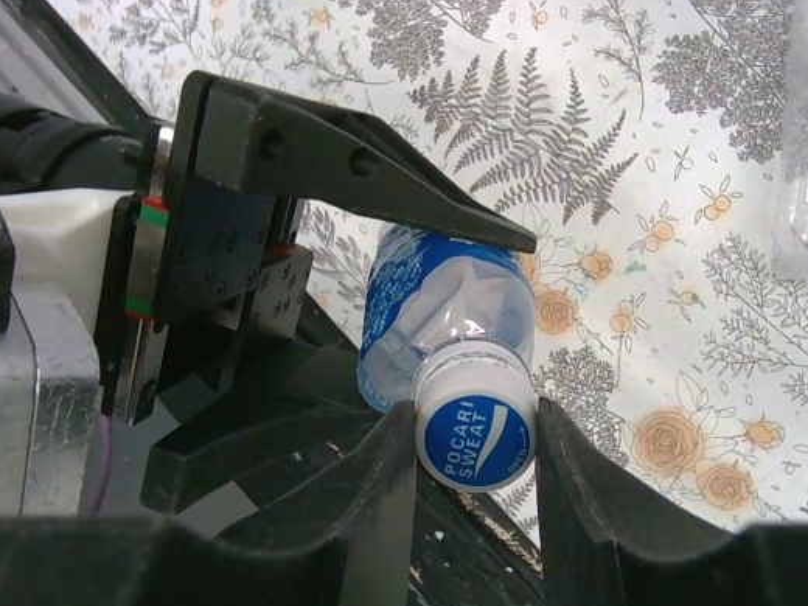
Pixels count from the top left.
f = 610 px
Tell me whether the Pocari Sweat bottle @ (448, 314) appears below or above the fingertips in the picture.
above
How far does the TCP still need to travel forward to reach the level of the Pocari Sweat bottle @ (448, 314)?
~38mm
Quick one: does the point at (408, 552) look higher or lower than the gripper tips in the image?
lower
